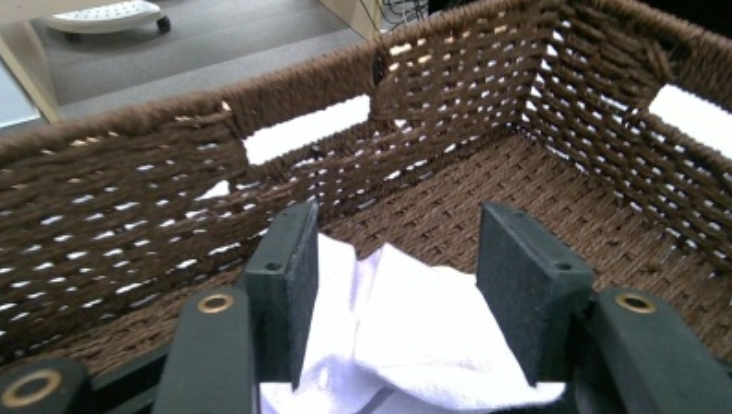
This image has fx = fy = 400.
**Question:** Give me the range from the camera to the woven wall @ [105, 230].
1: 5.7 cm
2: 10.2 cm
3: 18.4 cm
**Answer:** 3: 18.4 cm

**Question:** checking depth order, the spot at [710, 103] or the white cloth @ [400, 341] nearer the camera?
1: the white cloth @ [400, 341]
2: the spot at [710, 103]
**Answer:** 1: the white cloth @ [400, 341]

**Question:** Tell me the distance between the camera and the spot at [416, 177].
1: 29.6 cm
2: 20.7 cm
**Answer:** 1: 29.6 cm

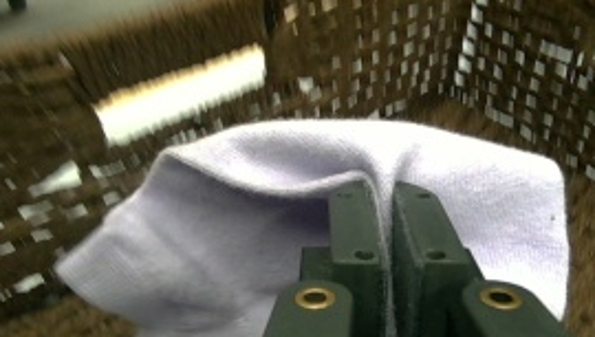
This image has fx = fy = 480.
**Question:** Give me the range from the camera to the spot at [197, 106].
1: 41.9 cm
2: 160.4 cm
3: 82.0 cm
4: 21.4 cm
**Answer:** 4: 21.4 cm

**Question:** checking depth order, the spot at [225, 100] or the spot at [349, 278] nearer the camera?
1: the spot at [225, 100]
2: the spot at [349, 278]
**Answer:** 2: the spot at [349, 278]

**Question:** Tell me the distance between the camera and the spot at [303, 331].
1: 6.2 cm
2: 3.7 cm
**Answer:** 1: 6.2 cm

